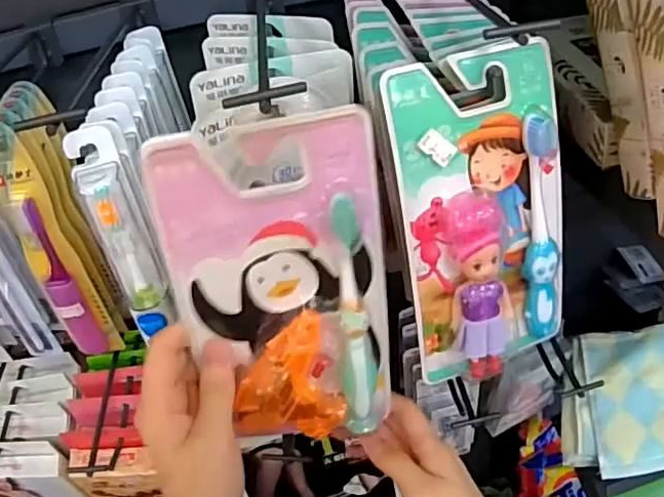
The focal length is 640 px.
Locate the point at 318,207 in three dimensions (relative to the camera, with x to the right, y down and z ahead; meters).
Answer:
(-0.006, -0.019, 0.286)

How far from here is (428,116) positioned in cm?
31.3

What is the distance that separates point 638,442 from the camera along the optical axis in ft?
1.817

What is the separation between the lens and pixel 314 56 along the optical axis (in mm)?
389

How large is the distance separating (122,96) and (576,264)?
641 millimetres

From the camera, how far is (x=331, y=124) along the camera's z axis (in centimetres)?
27.2

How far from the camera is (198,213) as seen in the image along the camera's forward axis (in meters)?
0.277

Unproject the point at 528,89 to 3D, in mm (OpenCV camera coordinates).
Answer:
(107, -84, 325)

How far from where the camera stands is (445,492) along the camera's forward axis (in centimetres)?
35.1

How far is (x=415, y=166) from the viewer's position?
1.057ft

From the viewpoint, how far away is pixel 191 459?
0.297 meters

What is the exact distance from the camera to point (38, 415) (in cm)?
57.7

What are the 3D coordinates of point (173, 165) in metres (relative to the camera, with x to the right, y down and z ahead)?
(-0.069, -0.035, 0.268)
